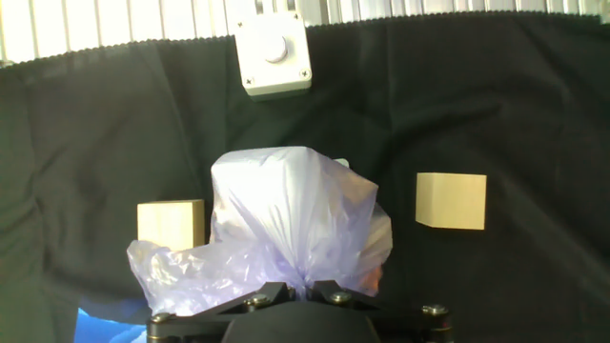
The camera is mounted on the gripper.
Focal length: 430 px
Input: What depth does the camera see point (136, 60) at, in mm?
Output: 523 mm
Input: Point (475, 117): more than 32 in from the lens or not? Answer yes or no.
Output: no
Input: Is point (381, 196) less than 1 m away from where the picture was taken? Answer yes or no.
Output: yes
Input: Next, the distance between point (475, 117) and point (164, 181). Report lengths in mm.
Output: 386 mm
